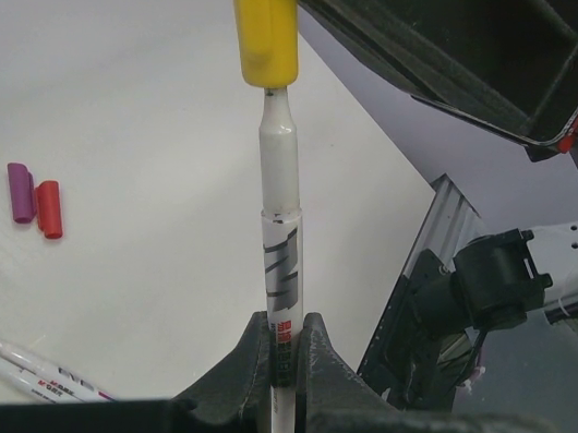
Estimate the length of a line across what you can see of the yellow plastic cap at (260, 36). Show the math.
True size ≈ 1.0 cm
Endpoints: (238, 37), (297, 36)
Apparent size = √((297 − 238)² + (37 − 36)²) = 59 px
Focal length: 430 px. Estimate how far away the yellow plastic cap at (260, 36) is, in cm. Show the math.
Distance from the camera = focal length × true size / apparent size = 430 × 1.0 / 59 = 7.3 cm
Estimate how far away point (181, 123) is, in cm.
40.7
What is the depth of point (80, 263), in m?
0.294
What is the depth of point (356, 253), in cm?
49.1
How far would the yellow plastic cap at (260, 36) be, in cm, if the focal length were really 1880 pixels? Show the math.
Distance from the camera = focal length × true size / apparent size = 1880 × 1.0 / 59 = 31.9 cm
